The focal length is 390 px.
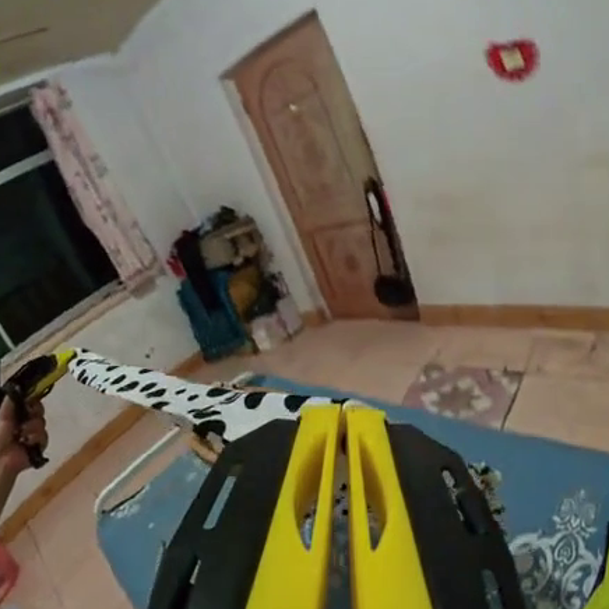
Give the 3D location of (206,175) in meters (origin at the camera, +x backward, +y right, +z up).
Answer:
(-3.753, -0.938, 1.271)

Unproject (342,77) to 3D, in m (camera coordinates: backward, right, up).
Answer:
(-2.592, 0.230, 1.600)

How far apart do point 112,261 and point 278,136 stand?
71.53 inches

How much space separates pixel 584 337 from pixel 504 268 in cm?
65.9

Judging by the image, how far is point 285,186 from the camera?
3397 mm

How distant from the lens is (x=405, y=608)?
51 millimetres

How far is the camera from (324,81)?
8.861ft

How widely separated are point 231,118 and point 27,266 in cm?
219.7

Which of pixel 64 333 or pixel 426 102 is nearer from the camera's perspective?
pixel 426 102

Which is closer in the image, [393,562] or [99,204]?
[393,562]

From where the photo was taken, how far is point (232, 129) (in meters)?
3.309

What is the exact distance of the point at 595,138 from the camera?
1683mm

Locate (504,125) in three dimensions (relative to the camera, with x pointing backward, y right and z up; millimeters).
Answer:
(-2005, 1079, 1084)

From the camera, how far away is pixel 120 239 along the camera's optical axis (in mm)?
3525

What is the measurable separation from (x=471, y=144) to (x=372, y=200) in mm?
830

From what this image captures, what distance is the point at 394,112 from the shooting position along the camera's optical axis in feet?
8.018

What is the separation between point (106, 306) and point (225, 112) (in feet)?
6.477

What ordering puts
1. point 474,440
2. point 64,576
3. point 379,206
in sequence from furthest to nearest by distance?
point 379,206
point 64,576
point 474,440

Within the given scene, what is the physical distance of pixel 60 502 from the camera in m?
2.649

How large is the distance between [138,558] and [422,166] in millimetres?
2580

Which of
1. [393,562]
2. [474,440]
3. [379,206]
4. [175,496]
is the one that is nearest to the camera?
[393,562]

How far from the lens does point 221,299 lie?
3.557 metres

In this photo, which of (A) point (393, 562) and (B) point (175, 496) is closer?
(A) point (393, 562)
